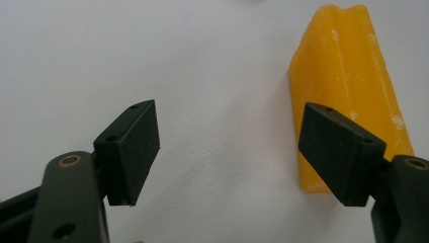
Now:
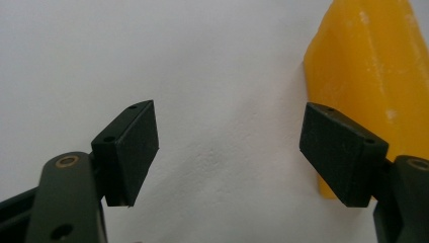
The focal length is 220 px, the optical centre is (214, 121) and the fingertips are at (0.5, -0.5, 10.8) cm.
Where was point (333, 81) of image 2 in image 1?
[311, 88]
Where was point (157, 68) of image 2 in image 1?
[154, 72]
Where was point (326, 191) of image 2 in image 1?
[306, 186]
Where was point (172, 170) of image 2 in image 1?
[167, 166]
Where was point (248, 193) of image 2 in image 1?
[236, 188]
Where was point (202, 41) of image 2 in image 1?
[197, 48]
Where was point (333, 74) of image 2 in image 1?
[311, 82]
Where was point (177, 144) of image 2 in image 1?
[172, 142]
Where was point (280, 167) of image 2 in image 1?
[266, 164]
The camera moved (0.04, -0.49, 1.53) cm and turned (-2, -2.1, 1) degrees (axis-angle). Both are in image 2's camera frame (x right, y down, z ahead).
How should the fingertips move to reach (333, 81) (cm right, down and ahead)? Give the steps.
In image 1: (311, 88)
Lens distortion: small
Corrected for the turn = (311, 88) rotated by (2, 2.1, -1) degrees = (321, 78)
Disparity in x = 321 - 333 = -12 px
Pixels from centre = 321 - 214 = 107 px
Depth = (focal length * move right - pixels from centre * move ahead) / disparity = (220 * 0.04 - 107 * 1.53) / (-12) = (8.8 - 163.71) / (-12) = -154.91 / (-12) = 12.9 cm
Right of the camera = (x - centre x) * depth / focal length = (333 - 214) * 12.9 / 220 = 7.0 cm
Down from the camera = (y - centre y) * depth / focal length = (81 - 121) * 12.9 / 220 = -2.3 cm
From the fingertips = (right, down, depth) - fingertips = (7.0, -2.3, 12.9) - (0.5, -0.5, 10.8) = (6.5, -1.8, 2.1) cm
Would the fingertips close on that exact spot? no
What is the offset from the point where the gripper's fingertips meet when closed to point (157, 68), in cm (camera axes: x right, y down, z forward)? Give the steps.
In image 1: (154, 72)
Lens distortion: small
Corrected for the turn = (154, 72) rotated by (2, 2.1, -1) degrees = (161, 65)
Disparity in x = 161 - 157 = 4 px, too small to triangulate
Depth ≈ 17.7 cm
Right of the camera = (x - centre x) * depth / focal length = (157 - 214) * 17.7 / 220 = -4.6 cm
Down from the camera = (y - centre y) * depth / focal length = (68 - 121) * 17.7 / 220 = -4.3 cm
From the fingertips = (right, down, depth) - fingertips = (-4.6, -4.3, 17.7) - (0.5, -0.5, 10.8) = (-5.1, -3.8, 6.9) cm
Would the fingertips close on that exact spot? no
